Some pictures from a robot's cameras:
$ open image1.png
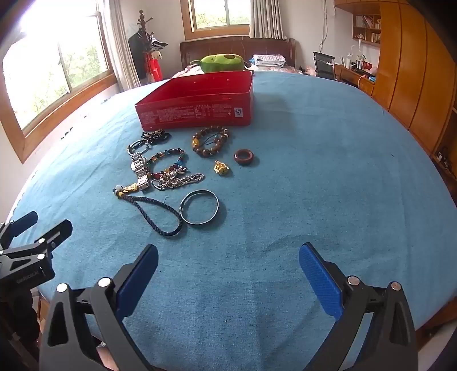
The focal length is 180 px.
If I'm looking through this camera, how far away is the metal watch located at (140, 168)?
25.9 centimetres.
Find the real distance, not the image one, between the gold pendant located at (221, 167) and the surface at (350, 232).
18.8 centimetres.
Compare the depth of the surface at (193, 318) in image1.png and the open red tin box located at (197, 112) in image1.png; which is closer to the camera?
The surface at (193, 318) in image1.png.
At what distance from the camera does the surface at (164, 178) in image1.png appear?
24.1 centimetres.
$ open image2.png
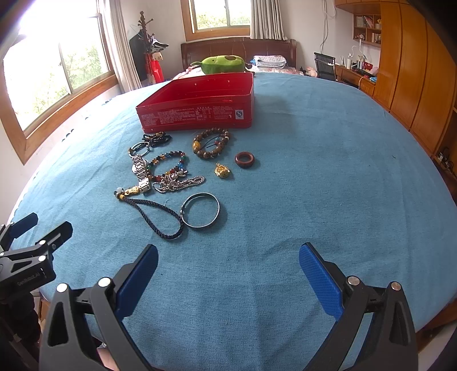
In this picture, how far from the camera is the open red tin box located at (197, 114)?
30.7 centimetres.
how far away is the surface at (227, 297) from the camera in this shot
14.4 centimetres.
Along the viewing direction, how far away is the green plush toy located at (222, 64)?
55.7 centimetres.
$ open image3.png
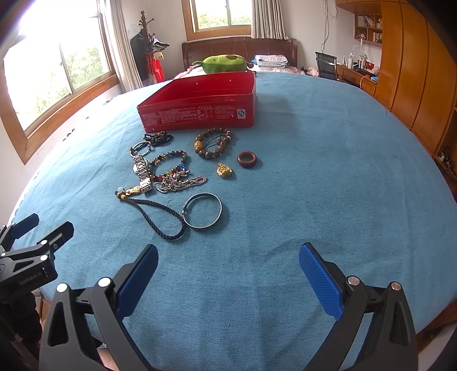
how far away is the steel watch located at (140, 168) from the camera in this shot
26.1 centimetres.
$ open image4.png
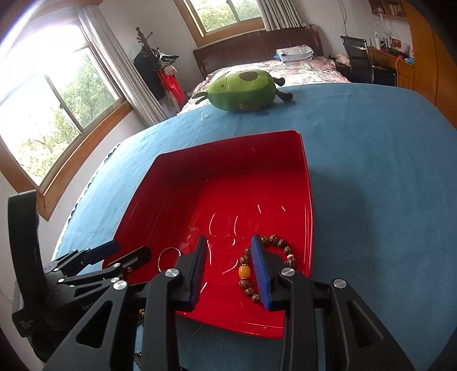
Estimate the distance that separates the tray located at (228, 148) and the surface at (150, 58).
224.9 centimetres.
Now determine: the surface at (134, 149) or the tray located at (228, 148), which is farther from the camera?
The surface at (134, 149).
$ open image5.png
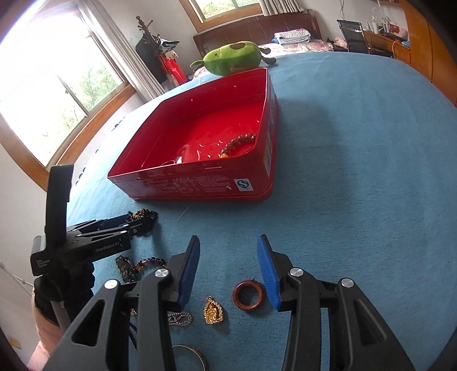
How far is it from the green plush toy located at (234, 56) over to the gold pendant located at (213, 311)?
56.8 centimetres.
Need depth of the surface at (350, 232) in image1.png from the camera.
16.8 centimetres.
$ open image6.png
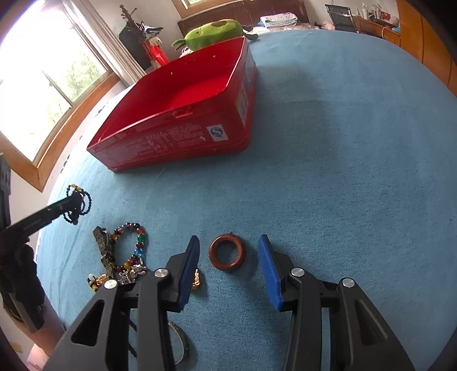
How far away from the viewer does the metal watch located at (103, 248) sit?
17.5 centimetres.
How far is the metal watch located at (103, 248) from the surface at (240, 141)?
20.8 centimetres.
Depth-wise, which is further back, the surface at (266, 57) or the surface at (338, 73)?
The surface at (266, 57).
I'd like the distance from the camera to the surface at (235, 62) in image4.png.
195.1 centimetres.
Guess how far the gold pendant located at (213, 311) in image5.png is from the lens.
13.7 centimetres.
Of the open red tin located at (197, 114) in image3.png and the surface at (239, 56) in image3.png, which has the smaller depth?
The open red tin located at (197, 114) in image3.png.
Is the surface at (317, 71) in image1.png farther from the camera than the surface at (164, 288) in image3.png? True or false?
True.
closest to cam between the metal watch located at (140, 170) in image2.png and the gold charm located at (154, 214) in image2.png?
The gold charm.
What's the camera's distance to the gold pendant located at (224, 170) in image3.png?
23.8 centimetres.
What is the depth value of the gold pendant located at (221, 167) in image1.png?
23.8 centimetres.
